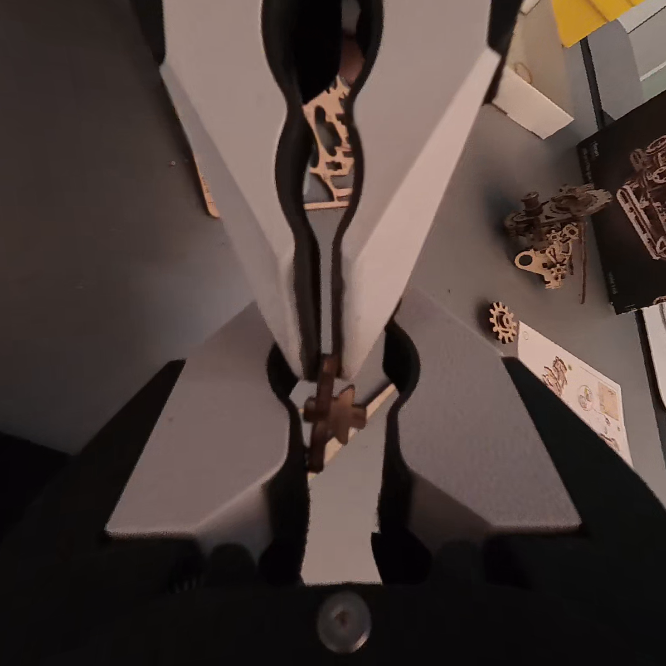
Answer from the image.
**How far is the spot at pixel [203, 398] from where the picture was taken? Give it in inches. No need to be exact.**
Approximately 3 in.

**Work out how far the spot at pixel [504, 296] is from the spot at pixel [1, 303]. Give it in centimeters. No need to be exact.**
Approximately 30 cm.

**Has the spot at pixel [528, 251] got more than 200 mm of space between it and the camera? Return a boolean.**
True

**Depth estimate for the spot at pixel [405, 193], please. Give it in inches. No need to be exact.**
Approximately 3 in.

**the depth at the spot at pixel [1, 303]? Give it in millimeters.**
Approximately 165 mm.

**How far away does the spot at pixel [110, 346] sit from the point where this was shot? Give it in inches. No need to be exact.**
Approximately 7 in.

